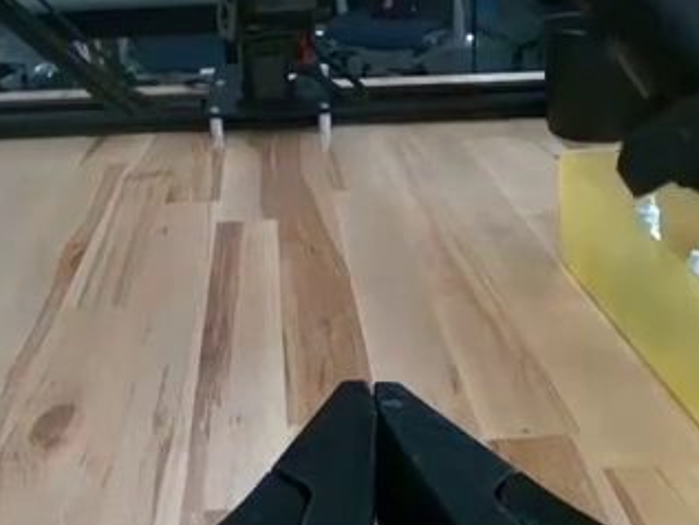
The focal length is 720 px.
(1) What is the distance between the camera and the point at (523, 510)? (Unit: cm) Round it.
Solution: approx. 7 centimeters
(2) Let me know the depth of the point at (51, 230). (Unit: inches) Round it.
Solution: approx. 21 inches
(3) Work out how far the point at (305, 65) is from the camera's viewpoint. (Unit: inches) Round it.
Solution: approx. 29 inches
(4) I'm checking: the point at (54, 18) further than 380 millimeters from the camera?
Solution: yes
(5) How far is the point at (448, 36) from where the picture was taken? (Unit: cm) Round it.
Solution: approx. 337 centimeters
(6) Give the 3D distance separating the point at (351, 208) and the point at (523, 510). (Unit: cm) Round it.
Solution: approx. 50 centimeters
